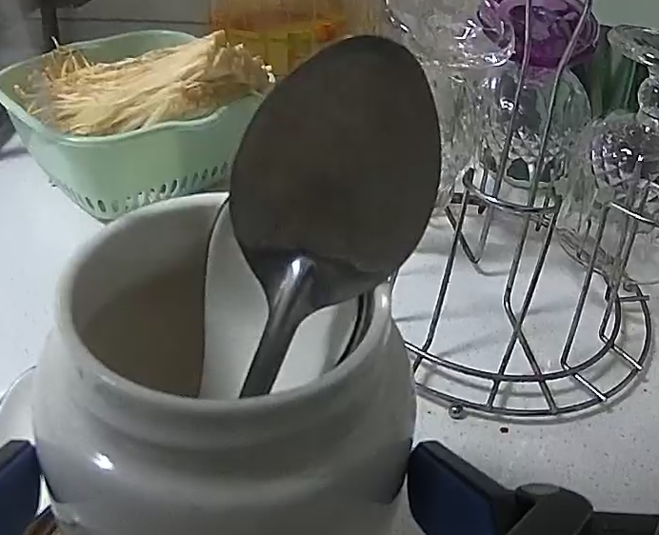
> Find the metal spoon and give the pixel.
(334, 192)
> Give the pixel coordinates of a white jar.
(225, 459)
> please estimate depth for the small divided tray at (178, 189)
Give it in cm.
I don't see a small divided tray.
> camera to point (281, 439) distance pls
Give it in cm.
Close to 10.4 cm.
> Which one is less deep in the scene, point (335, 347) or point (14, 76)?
Looks like point (335, 347).
